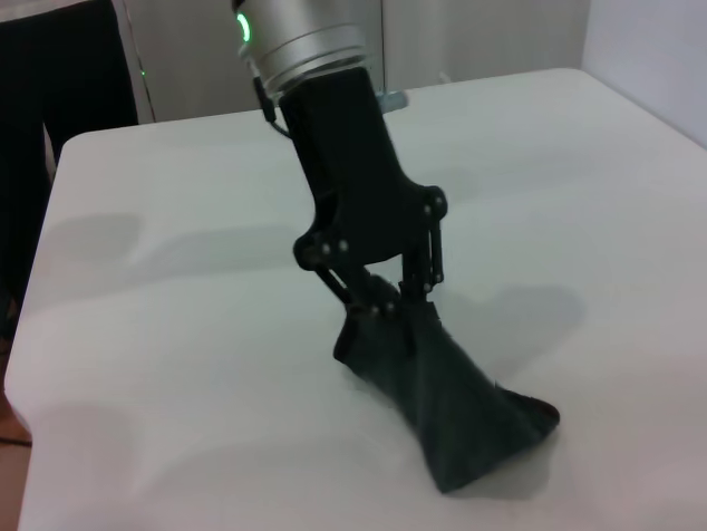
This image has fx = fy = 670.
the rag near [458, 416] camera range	0.34 metres
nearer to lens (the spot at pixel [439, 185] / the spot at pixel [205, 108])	the spot at pixel [439, 185]
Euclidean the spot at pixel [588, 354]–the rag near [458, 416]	0.13 metres
